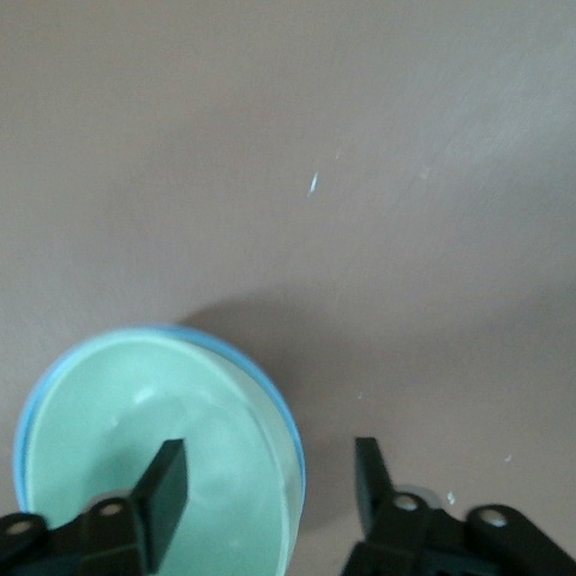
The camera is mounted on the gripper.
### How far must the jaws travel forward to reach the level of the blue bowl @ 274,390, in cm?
around 6.1 cm

